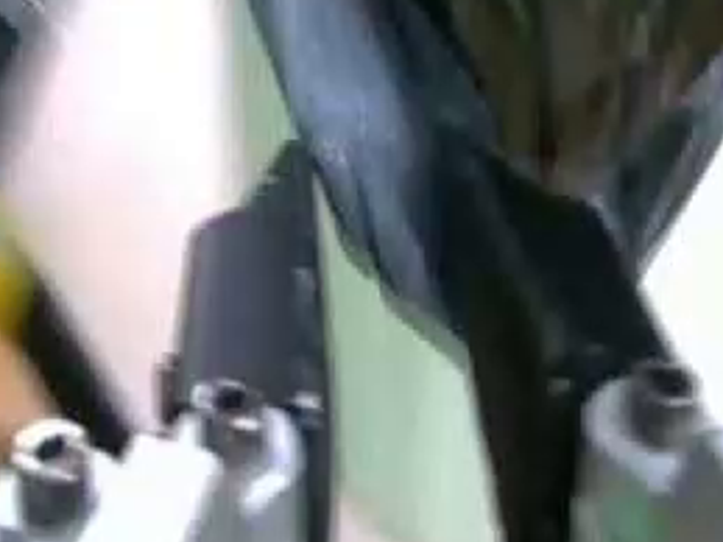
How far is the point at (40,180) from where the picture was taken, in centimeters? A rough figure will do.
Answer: It's 79 cm away.
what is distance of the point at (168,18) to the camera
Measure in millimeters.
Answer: I'd estimate 715 mm.
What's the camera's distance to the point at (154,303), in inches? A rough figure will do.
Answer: Its depth is about 27 in.
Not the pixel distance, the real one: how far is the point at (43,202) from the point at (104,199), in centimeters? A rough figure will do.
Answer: Estimated: 9 cm.
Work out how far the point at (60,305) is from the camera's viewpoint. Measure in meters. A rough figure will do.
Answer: Around 0.76 m.
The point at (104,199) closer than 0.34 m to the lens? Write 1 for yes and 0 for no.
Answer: 0
